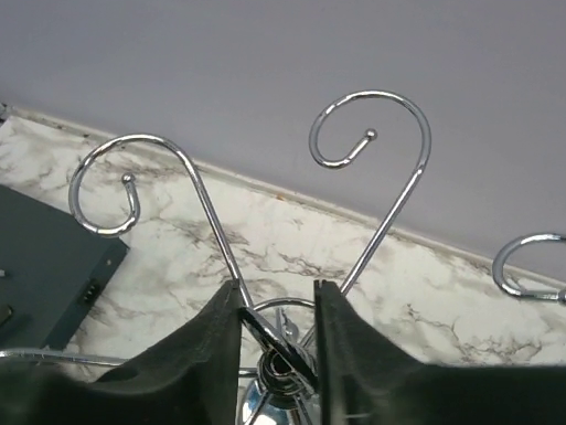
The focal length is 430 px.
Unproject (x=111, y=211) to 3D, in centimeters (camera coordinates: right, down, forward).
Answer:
(-22.6, -0.1, 58.4)

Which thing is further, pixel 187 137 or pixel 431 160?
pixel 187 137

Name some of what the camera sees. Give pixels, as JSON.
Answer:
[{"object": "wine glass rack", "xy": [388, 214]}]

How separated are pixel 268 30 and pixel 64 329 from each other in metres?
0.381

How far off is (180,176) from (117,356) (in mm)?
246

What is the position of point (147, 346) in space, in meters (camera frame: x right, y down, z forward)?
(-0.154, 0.152, 0.490)

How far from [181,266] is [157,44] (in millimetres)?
251

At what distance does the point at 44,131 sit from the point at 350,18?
1.726 feet

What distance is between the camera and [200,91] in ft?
1.600

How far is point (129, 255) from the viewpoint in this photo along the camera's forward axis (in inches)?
21.61

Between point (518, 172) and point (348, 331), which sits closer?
point (348, 331)

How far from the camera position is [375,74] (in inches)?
14.40

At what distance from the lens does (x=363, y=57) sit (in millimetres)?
357

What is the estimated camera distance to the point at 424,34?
315 millimetres

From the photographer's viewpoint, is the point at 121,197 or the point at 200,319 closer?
the point at 200,319

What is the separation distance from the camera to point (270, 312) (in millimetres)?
495

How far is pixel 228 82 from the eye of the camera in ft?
1.495

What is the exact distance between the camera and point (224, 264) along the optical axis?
20.96 inches
